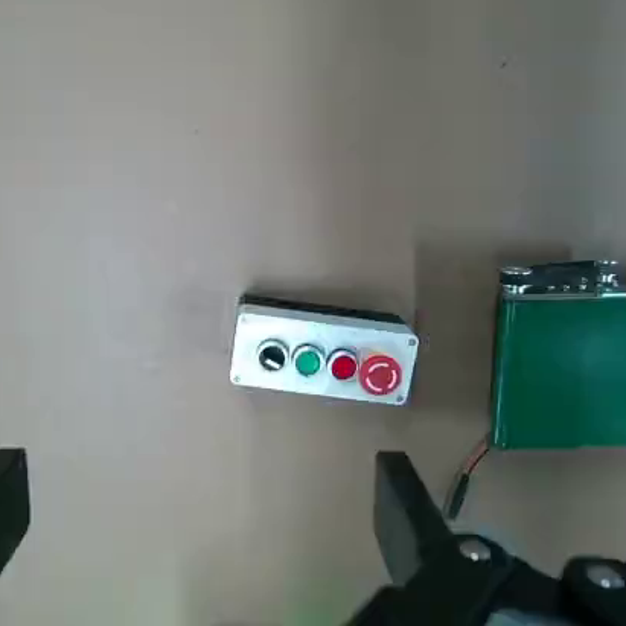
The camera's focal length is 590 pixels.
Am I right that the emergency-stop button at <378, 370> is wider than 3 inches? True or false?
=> False.
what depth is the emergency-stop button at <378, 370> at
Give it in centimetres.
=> 54 centimetres.
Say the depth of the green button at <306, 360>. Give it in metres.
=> 0.55 metres.
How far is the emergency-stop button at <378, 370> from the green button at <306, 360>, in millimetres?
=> 65 millimetres.
